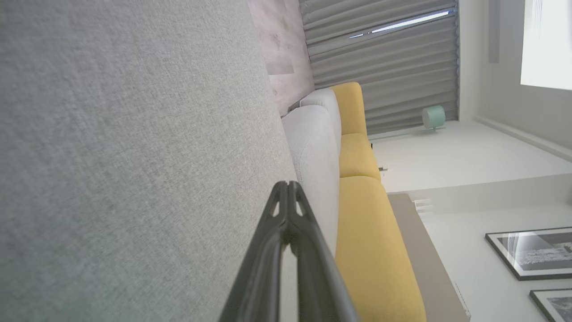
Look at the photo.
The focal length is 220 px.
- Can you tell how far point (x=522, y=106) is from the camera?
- That's 223.6 centimetres.
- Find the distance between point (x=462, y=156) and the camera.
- I'd estimate 214.7 centimetres.
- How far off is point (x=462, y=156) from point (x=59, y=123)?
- 279.1 centimetres
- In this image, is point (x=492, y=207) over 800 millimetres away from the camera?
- yep
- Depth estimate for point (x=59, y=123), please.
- Approximately 9.6 centimetres.
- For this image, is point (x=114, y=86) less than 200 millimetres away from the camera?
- yep
